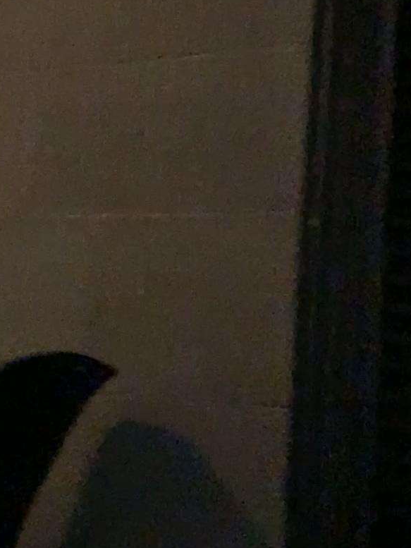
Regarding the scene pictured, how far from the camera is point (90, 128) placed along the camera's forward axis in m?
1.96

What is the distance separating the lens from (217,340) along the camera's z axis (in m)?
1.79

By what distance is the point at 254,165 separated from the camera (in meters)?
1.79

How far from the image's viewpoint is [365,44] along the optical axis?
76.2 inches

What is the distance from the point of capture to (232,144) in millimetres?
1811

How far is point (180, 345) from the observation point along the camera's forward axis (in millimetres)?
1817

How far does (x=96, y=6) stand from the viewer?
78.0 inches
